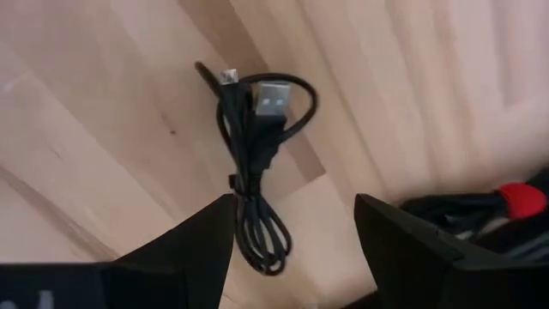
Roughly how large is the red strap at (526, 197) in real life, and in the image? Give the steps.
Actual size ≈ 2.2 cm
Edge pixels: (507, 204), (542, 192)
Apparent size = √((542 - 507)² + (204 - 192)²) = 37 px
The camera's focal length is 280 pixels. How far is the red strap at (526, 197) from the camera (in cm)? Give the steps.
Distance from the camera = focal length · actual size / apparent size = 280 · 2.2 / 37 = 16.6 cm
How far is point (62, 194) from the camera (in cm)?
14.6
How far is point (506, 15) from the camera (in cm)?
14.4
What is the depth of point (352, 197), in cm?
17.5
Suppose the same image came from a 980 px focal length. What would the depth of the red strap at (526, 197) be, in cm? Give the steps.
Distance from the camera = focal length · actual size / apparent size = 980 · 2.2 / 37 = 58.3 cm
